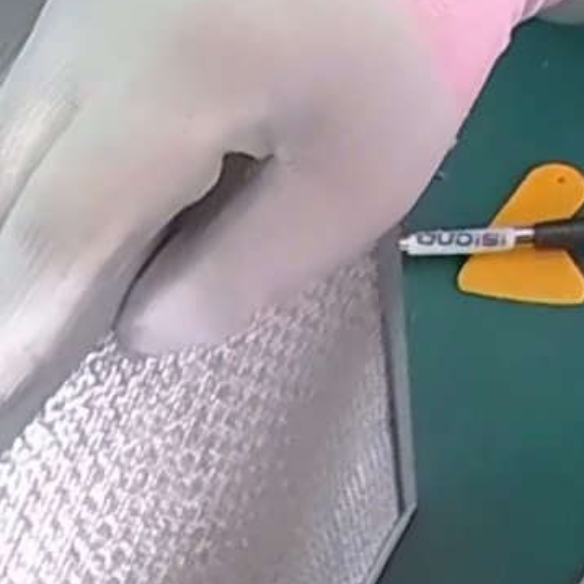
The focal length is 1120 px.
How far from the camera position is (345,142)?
22.0 centimetres

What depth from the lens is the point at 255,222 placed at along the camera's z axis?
23.4cm

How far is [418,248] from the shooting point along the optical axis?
0.640 meters

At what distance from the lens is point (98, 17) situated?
204 millimetres

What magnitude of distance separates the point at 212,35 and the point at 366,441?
11.03 inches

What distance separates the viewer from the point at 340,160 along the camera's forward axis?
0.222m

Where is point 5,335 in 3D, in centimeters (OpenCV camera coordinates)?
(-5.0, 0.8, 20.3)

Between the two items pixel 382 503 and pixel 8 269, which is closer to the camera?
pixel 8 269

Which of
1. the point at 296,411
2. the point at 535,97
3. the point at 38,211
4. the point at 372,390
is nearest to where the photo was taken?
the point at 38,211

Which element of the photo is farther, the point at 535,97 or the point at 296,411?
the point at 535,97

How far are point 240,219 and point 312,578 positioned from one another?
0.271 m

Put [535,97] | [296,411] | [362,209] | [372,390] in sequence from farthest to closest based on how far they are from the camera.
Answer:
[535,97], [372,390], [296,411], [362,209]

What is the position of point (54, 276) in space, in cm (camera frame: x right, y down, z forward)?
(-4.1, -0.3, 20.0)

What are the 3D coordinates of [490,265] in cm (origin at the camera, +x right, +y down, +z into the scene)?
(11.3, -1.5, 63.5)

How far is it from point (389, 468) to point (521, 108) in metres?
0.406

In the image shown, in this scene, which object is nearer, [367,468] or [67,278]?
[67,278]

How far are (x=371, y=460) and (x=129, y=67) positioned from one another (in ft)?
0.986

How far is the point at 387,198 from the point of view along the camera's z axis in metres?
0.235

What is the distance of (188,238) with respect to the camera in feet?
0.765

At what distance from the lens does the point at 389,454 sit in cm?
49.1

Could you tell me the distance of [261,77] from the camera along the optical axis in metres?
0.203

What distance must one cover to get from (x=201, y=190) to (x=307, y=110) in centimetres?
2.5

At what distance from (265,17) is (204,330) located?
2.87 inches
